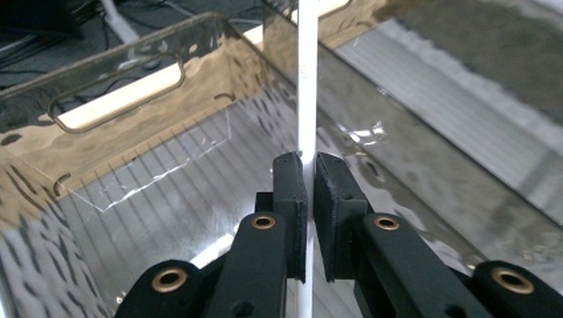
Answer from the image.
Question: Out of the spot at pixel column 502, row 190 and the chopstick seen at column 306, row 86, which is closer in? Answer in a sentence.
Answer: Of the chopstick seen at column 306, row 86 and the spot at pixel column 502, row 190, the one nearer the lens is the chopstick seen at column 306, row 86.

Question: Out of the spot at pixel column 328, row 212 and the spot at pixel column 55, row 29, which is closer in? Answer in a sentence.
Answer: Of the spot at pixel column 55, row 29 and the spot at pixel column 328, row 212, the one nearer the lens is the spot at pixel column 328, row 212.

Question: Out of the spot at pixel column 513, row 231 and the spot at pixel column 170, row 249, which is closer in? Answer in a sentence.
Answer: Of the spot at pixel column 170, row 249 and the spot at pixel column 513, row 231, the one nearer the lens is the spot at pixel column 513, row 231.

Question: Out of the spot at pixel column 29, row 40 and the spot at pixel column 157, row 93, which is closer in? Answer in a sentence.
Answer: Of the spot at pixel column 157, row 93 and the spot at pixel column 29, row 40, the one nearer the lens is the spot at pixel column 157, row 93.

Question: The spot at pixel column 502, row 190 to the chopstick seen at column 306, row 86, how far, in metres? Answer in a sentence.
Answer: The distance of the spot at pixel column 502, row 190 from the chopstick seen at column 306, row 86 is about 0.11m.

